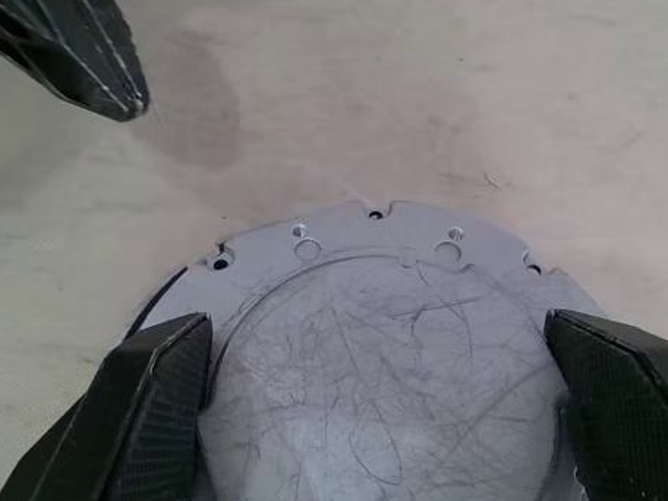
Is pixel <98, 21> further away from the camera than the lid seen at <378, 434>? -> yes
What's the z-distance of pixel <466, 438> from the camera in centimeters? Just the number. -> 8.9
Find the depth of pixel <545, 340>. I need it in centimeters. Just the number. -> 10.2
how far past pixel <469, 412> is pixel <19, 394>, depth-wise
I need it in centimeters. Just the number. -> 4.1
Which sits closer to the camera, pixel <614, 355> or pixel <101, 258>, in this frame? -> pixel <614, 355>
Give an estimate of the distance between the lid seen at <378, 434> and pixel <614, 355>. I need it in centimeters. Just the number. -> 3.7
